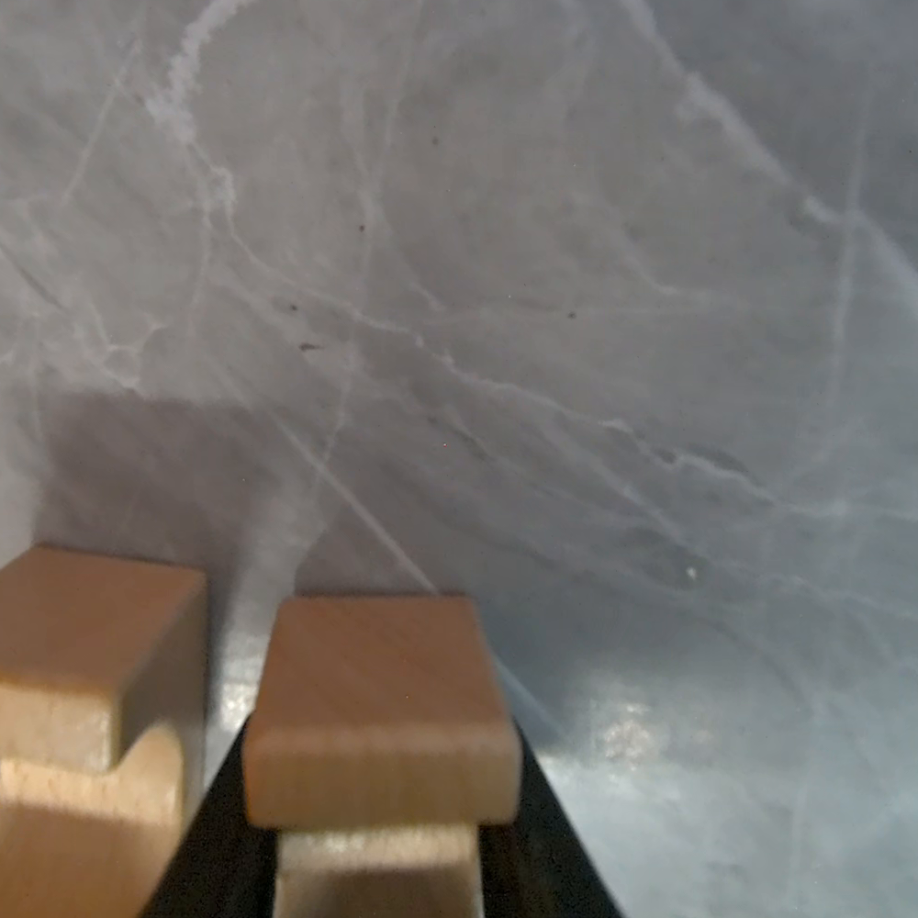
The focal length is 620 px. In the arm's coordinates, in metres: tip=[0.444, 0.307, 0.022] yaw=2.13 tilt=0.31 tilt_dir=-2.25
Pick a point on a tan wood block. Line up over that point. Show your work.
Tan wood block: at (384, 739)
Going straight down, the gripper lands at: (372, 741)
Offset right in the image ≈ 0.004 m
Offset up in the image ≈ 0.020 m
Image right, in the arm's axes = (cos(yaw), sin(yaw)) = (cos(2.13), sin(2.13)) = (-0.531, 0.848)
Image up, in the arm's axes = (-sin(yaw), cos(yaw)) = (-0.848, -0.531)
Move = offset right × image right + offset up × image up = 0.004 × (-0.531, 0.848) + 0.020 × (-0.848, -0.531) = (-0.019, -0.007) m
Target = tip + move = (0.444, 0.307) + (-0.019, -0.007) = (0.425, 0.300) m
Length of the move = √((-0.019)² + (-0.007)²) = 0.02025 m
Already lined up (within 0.02 m)? 0.02025 ≥ 0.02, so no
